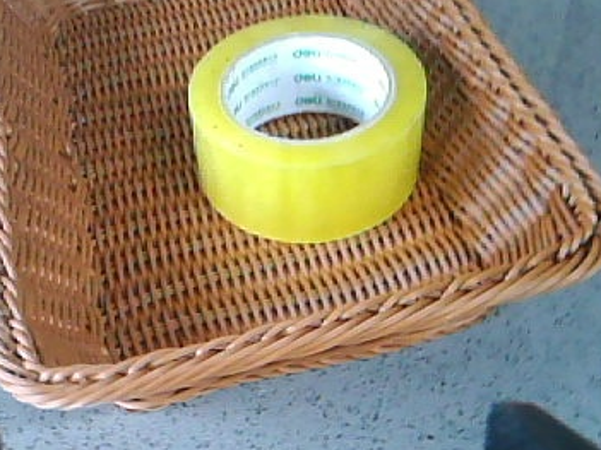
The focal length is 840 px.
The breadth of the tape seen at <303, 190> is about 10.1 centimetres.
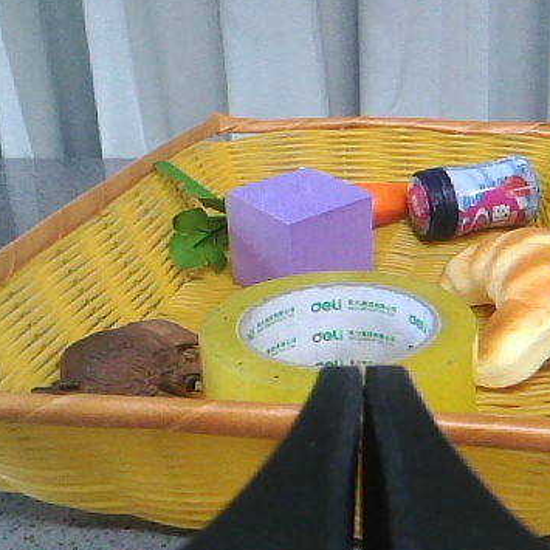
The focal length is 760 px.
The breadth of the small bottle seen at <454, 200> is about 4.0 centimetres.
